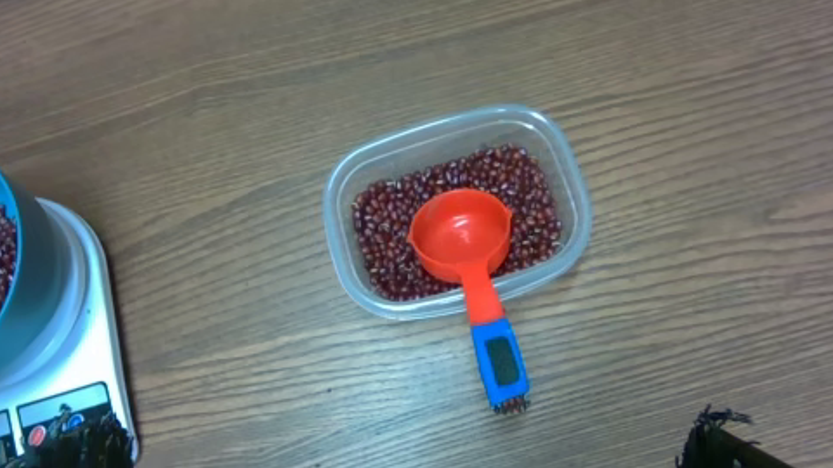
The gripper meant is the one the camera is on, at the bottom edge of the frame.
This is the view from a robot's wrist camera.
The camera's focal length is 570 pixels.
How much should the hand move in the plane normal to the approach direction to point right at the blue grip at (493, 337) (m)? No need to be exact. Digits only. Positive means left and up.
(-0.04, -0.10)
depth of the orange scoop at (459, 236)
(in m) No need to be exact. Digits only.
0.38
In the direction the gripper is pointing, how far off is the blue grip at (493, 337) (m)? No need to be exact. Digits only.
0.19
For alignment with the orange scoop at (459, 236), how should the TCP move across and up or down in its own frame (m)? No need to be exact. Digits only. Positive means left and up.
(-0.03, -0.08)
